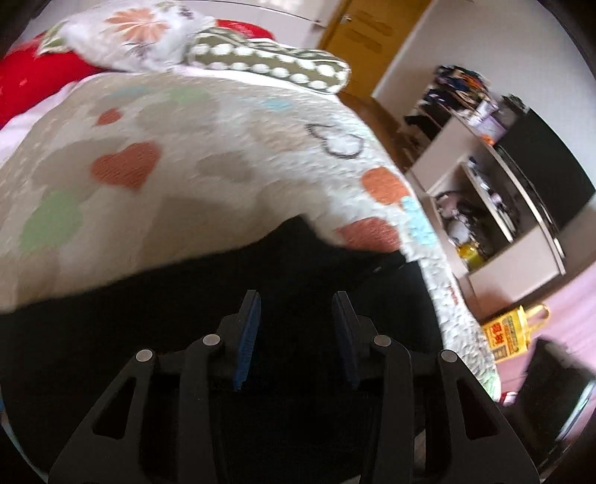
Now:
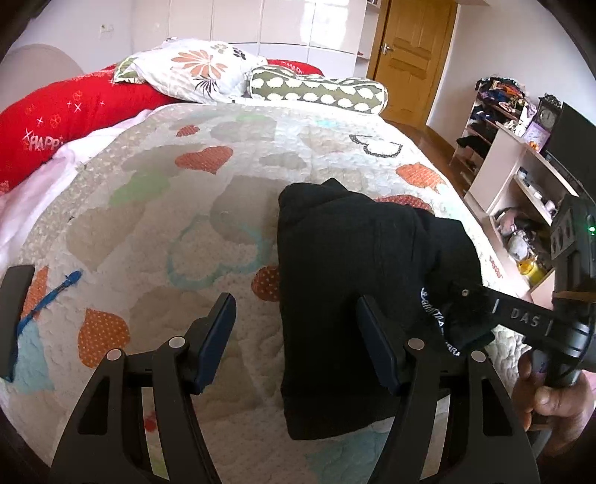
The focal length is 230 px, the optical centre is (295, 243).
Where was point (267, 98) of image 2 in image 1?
[210, 66]
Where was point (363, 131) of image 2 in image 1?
[320, 118]
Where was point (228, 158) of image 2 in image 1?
[156, 163]
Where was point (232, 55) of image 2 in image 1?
[178, 14]
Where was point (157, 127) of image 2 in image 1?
[76, 112]
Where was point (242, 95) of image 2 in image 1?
[181, 62]
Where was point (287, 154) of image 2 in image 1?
[230, 155]
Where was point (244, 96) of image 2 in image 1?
[183, 64]
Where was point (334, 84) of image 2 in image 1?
[290, 56]
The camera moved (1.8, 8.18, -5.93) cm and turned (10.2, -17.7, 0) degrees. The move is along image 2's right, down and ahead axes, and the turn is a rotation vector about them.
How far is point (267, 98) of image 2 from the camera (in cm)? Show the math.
Match in image 1: (210, 66)
Lens distortion: too large to triangulate
Depth by eye ≈ 55.0 cm
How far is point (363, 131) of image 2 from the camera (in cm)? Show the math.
Match in image 1: (320, 118)
Lens distortion: too large to triangulate
Depth by eye ≈ 45.8 cm
